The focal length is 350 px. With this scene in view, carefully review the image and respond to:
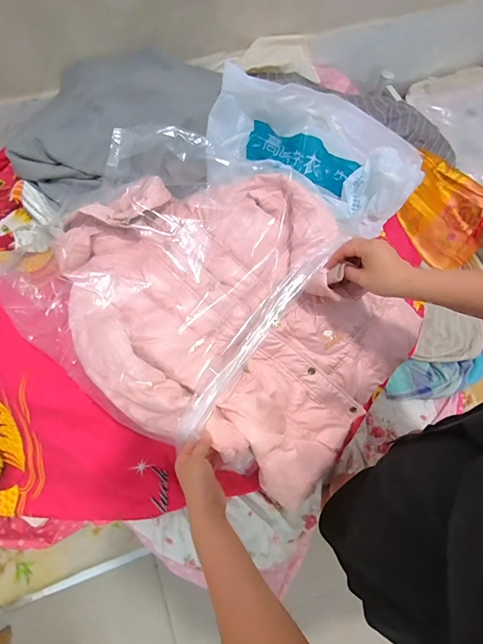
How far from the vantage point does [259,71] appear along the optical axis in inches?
45.16

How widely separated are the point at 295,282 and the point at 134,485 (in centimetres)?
49.3

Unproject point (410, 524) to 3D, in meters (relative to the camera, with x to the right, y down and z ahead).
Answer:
(0.184, 0.221, 0.379)

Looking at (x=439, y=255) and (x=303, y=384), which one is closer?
(x=303, y=384)

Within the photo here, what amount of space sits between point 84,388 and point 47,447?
164 mm

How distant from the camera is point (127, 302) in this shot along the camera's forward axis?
0.646 meters

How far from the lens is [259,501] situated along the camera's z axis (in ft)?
2.405

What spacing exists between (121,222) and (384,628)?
0.724 m

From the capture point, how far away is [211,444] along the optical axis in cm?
52.5

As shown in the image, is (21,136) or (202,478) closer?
(202,478)

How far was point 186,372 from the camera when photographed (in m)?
0.599

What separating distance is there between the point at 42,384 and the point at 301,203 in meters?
0.566

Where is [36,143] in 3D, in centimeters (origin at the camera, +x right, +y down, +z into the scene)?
(-48.1, -41.7, 81.5)

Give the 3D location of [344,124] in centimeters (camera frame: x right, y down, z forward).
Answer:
(23.8, -45.7, 80.4)

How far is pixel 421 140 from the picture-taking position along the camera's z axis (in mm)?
1321

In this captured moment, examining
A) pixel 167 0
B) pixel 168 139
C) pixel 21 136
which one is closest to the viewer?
pixel 168 139

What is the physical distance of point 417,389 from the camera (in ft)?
3.127

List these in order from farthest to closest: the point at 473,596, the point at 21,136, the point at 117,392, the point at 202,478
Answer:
the point at 21,136 → the point at 117,392 → the point at 202,478 → the point at 473,596

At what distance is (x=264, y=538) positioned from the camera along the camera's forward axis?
28.19 inches

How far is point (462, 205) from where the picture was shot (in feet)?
3.925

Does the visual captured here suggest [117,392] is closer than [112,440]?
Yes

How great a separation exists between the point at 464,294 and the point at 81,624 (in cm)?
160.1

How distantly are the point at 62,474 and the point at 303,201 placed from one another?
2.262 feet
